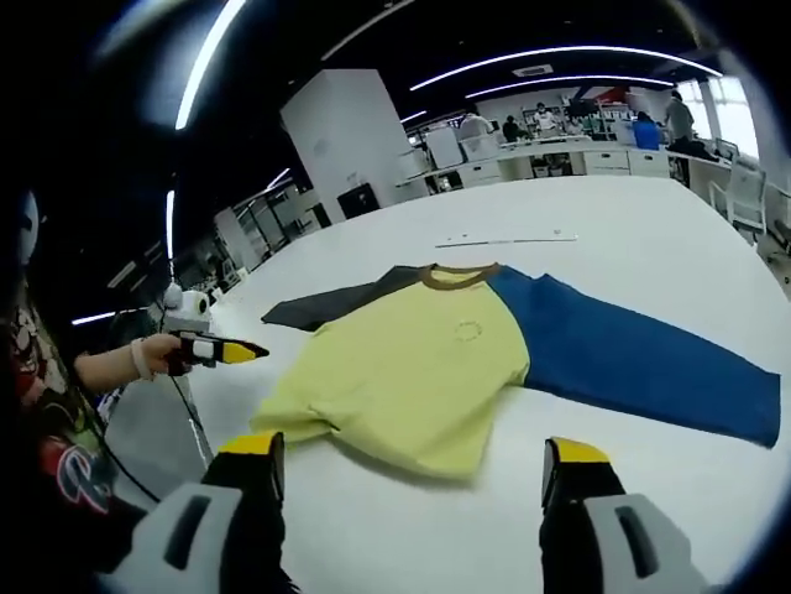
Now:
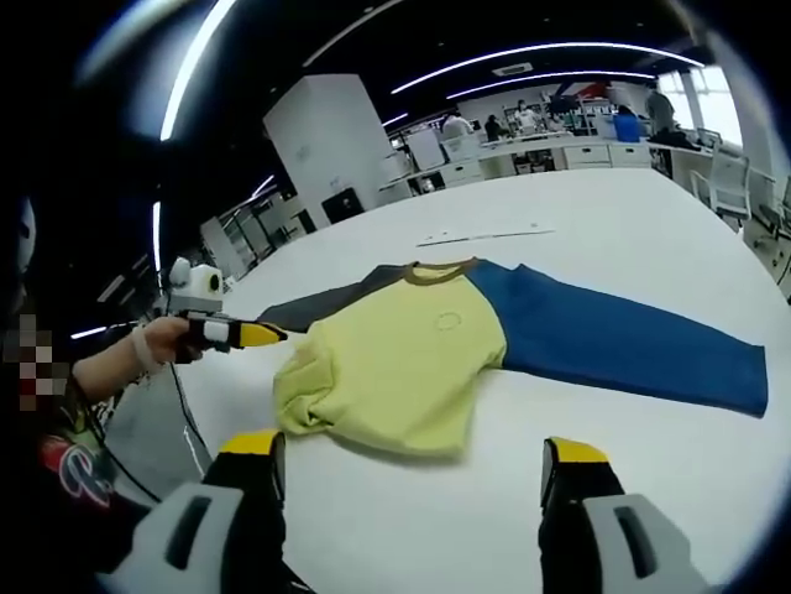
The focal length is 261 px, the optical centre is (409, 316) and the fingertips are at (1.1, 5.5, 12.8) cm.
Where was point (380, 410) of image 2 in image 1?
[392, 423]
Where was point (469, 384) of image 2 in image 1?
[488, 402]
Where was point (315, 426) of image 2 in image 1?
[322, 432]
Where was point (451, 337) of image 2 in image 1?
[471, 349]
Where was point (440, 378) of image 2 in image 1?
[458, 393]
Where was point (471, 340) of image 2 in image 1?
[492, 354]
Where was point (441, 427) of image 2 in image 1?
[456, 446]
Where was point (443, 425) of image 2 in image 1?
[458, 444]
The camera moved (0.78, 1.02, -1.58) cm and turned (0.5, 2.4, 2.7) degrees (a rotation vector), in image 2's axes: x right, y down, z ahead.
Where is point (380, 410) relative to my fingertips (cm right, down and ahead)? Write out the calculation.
Same point in image 1: (392, 423)
Lens distortion: too large to triangulate
Depth by eye ≈ 20.7 cm
Right of the camera ≈ -2.4 cm
Down from the camera ≈ 7.8 cm
From the fingertips = (right, down, depth) − fingertips = (-2.4, 7.8, 20.7) − (1.1, 5.5, 12.8) = (-3.5, 2.3, 7.9) cm
Between the fingers? no
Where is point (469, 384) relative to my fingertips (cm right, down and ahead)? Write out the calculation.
Same point in image 1: (488, 402)
Lens distortion: too large to triangulate
Depth by eye ≈ 21.3 cm
Right of the camera ≈ 5.1 cm
Down from the camera ≈ 5.8 cm
From the fingertips = (right, down, depth) − fingertips = (5.1, 5.8, 21.3) − (1.1, 5.5, 12.8) = (4.0, 0.3, 8.5) cm
Between the fingers? no
